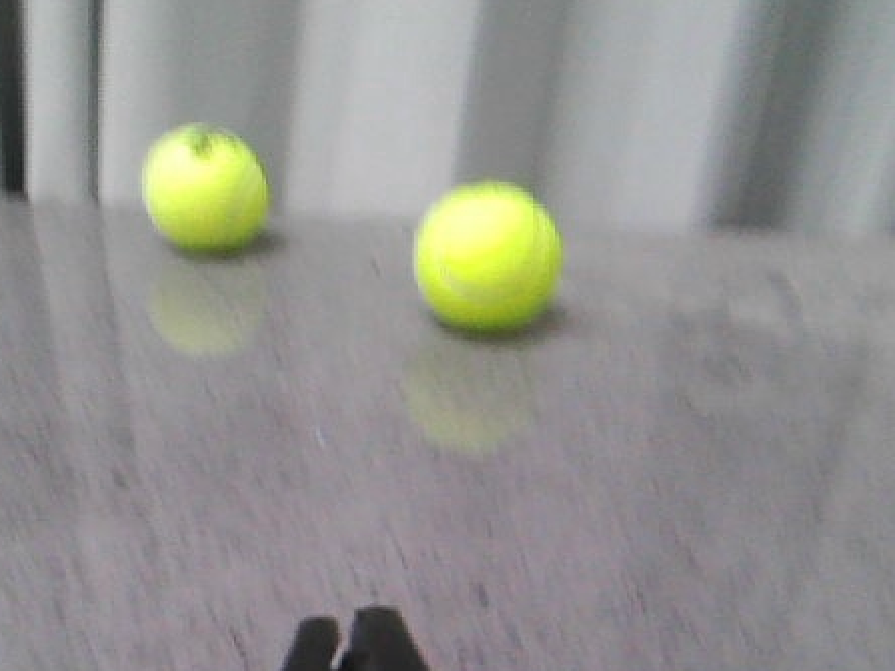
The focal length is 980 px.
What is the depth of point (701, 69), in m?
0.604
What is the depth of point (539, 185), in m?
0.652
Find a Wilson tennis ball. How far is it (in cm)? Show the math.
Location: (489, 251)
Endpoints: (415, 257), (561, 257)
Size in the image = 561 - 415 = 146 px
Real size ~ 6.5 cm
Depth = focal length * real size / size in the image = 980 * 6.5 / 146 = 43.6 cm
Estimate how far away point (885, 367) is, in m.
0.442
